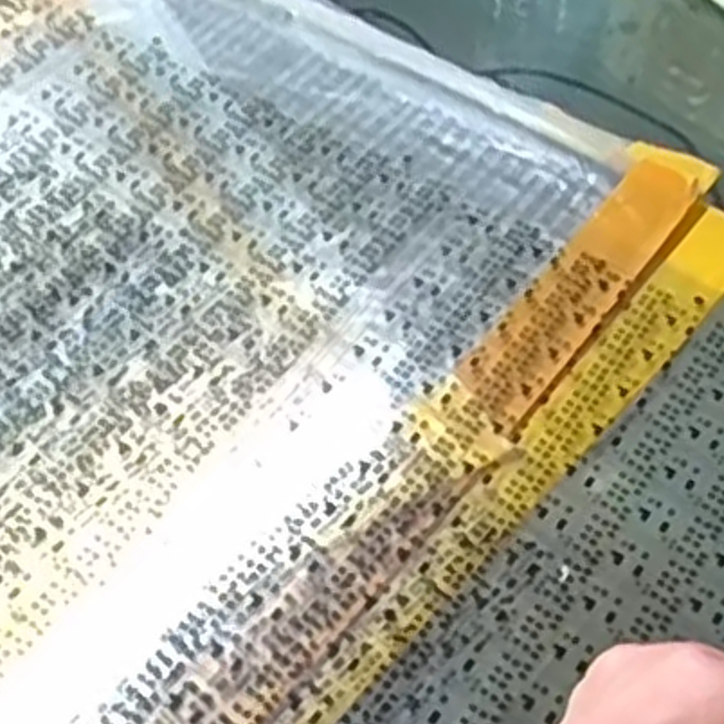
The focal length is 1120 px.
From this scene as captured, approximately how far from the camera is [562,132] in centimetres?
36.4

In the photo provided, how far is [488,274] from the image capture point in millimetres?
324

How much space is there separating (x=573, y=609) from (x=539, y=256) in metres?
0.112

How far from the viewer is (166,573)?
265 millimetres

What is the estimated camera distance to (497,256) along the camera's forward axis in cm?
33.0

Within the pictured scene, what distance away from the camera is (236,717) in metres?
0.243

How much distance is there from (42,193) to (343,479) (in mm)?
136

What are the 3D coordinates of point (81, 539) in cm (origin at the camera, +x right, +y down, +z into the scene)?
(-6.7, 4.3, 27.0)

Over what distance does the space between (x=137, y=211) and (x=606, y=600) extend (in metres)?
0.178

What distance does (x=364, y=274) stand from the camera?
325 millimetres

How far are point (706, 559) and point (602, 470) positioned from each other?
0.113ft

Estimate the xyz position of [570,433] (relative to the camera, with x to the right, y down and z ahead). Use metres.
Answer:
(0.055, 0.019, 0.292)

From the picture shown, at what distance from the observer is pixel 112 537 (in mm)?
270

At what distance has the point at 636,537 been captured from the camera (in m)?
0.274

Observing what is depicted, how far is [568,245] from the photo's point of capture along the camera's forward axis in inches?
13.05

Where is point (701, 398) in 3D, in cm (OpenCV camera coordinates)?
(9.3, 1.0, 30.0)
